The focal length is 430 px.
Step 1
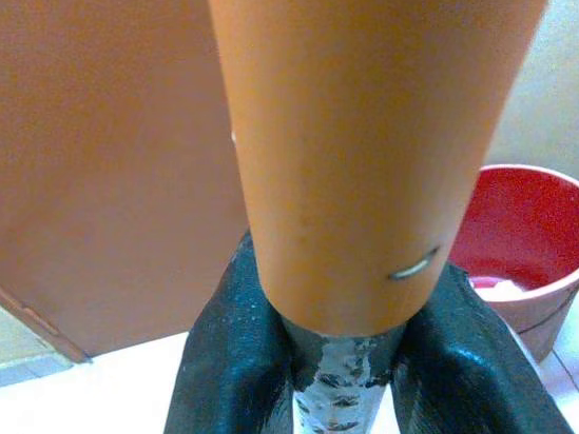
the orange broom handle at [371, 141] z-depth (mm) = 48
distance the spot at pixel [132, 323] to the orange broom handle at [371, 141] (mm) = 1035
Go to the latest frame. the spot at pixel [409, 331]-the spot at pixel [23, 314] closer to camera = spot at pixel [409, 331]
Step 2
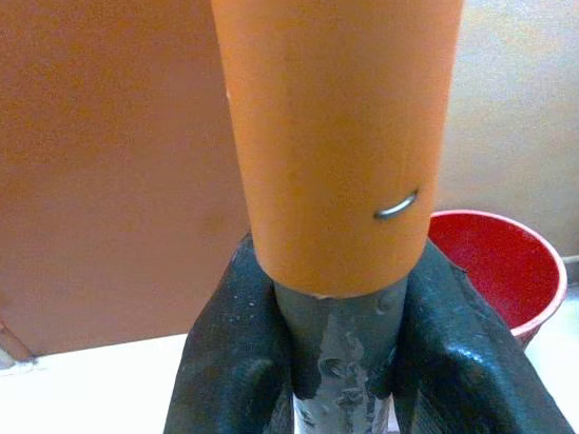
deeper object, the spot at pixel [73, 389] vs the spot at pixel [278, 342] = spot at pixel [73, 389]
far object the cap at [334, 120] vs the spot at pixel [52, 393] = spot at pixel [52, 393]
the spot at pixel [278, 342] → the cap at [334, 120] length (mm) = 34
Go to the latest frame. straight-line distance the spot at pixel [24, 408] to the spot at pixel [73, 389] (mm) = 96
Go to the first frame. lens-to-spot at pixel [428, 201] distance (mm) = 55
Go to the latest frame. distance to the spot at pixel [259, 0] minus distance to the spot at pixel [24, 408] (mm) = -825
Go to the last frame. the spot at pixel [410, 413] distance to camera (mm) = 67
